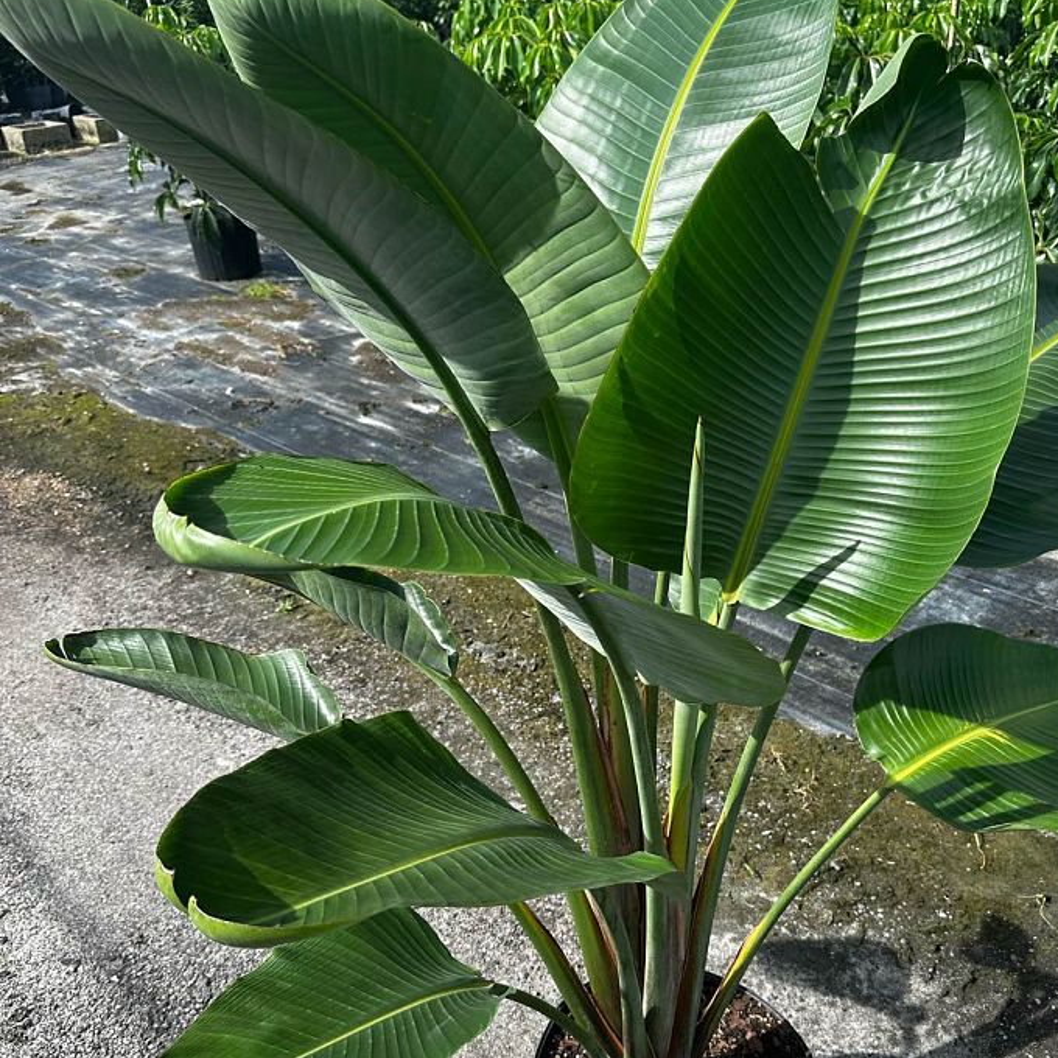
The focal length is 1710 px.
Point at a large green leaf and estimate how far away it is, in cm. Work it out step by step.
Pixel: (425, 539)
Opposite edges: (168, 492), (780, 674)
Size in pixels = sqrt((780 - 168)^2 + (674 - 492)^2) = 638 px
Actual size ≈ 42.6 cm
Distance from the camera = focal length * actual size / size in pixels = 1710 * 42.6 / 638 = 114.2 cm
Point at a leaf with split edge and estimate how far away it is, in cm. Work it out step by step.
Pixel: (828, 357)
Opposite edges: (721, 581), (977, 67)
Size in pixels = sqrt((977 - 721)^2 + (581 - 67)^2) = 574 px
Actual size ≈ 43.8 cm
Distance from the camera = focal length * actual size / size in pixels = 1710 * 43.8 / 574 = 130.5 cm
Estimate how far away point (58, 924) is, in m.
2.325
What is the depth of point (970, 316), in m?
1.292
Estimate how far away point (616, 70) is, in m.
1.524
